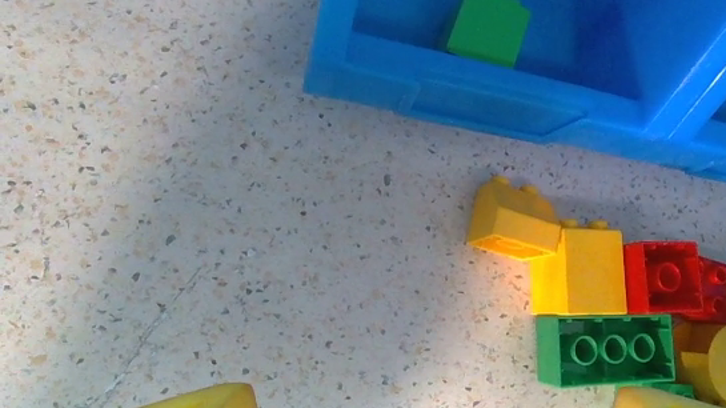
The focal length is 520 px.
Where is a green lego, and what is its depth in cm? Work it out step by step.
Position in the image: (489, 27)
Edge pixels: (457, 13), (522, 40)
Span in pixels = √((522 - 457)² + (40 - 13)²) = 70 px
Actual span ≈ 3.2 cm
Depth = focal length × actual span / span in pixels = 520 × 3.2 / 70 = 23.8 cm
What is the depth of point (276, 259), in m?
0.221
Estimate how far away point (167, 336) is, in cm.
20.4
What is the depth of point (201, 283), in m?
0.211
